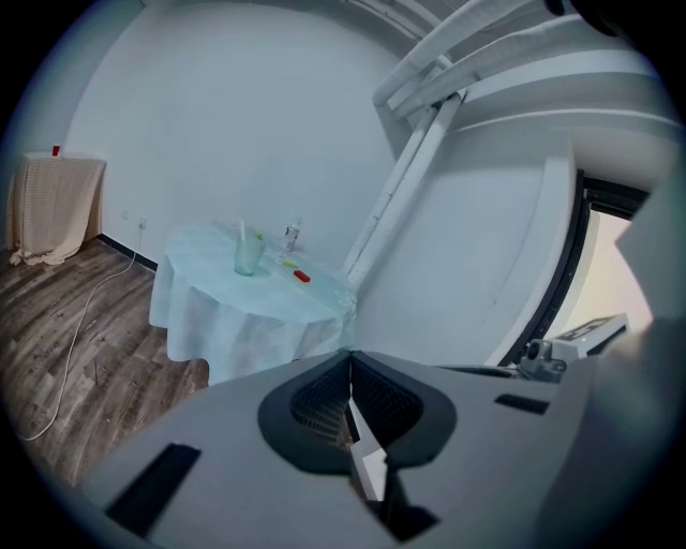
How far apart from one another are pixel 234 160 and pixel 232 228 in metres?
0.58

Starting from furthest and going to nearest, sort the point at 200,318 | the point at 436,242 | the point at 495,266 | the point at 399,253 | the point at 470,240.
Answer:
the point at 399,253, the point at 436,242, the point at 470,240, the point at 495,266, the point at 200,318

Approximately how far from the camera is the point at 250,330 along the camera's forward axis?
320 millimetres

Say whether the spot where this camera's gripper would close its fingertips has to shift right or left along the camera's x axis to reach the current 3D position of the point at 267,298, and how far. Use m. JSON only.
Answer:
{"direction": "left", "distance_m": 0.200}

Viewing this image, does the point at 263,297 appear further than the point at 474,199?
No

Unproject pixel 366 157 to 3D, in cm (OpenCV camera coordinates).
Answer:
(16.0, -88.7, 106.3)

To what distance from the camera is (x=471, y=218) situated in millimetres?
587

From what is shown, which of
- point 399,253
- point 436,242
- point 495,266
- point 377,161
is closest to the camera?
point 495,266

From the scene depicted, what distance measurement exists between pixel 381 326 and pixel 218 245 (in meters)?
0.84

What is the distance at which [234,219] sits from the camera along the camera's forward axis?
3.188ft

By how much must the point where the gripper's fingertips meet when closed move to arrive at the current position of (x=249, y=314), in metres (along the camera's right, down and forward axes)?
(-0.208, 0.032, 0.194)

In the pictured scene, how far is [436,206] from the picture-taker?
79.5 centimetres

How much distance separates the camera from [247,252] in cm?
38.4

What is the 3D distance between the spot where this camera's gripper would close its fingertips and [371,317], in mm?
883

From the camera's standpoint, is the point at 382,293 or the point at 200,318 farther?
the point at 382,293

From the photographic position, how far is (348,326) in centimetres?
56.8

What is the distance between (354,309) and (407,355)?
0.34 m

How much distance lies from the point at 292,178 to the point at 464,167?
3.506 feet

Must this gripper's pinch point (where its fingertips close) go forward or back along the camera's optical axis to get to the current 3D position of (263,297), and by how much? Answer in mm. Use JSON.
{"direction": "forward", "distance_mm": 262}

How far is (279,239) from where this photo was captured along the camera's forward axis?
2.993ft

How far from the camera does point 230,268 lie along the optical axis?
1.324 feet

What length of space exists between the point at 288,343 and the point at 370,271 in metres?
0.60

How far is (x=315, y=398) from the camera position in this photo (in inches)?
2.62

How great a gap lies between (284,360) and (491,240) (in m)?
0.80

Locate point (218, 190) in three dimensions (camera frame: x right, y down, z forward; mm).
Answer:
(-860, -570, 860)

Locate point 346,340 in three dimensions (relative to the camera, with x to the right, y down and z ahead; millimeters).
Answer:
(7, 246, 572)

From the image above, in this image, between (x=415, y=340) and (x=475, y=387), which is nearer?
(x=475, y=387)
